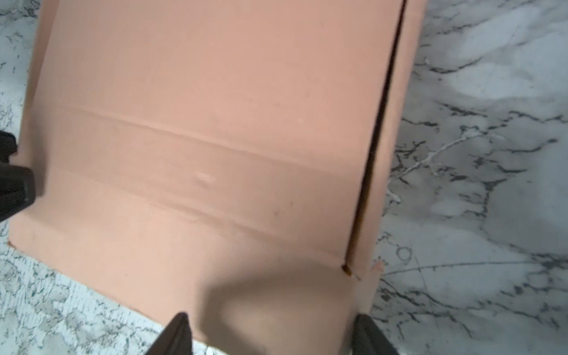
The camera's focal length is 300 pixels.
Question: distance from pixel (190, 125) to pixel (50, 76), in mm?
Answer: Looks like 77 millimeters.

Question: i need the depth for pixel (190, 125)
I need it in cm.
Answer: It's about 10.2 centimeters away.

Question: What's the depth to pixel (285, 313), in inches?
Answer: Depth: 3.6 inches.

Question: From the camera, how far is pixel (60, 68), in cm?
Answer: The depth is 12.2 centimeters.

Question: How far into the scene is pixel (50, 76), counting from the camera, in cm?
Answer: 12.4 centimeters, roughly.

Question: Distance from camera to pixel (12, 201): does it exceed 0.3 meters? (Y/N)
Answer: N

